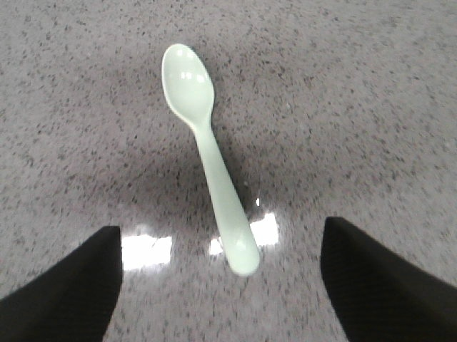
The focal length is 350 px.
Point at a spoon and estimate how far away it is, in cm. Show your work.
Location: (186, 81)
Endpoints: (173, 45), (250, 274)
Size in the image = sqrt((250 - 173)^2 + (274 - 45)^2) = 242 px
Physical size: about 15.9 cm
Distance from the camera = focal length * physical size / size in the image = 350 * 15.9 / 242 = 23.0 cm
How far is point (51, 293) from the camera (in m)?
0.076
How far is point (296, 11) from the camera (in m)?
0.255
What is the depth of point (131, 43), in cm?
24.4
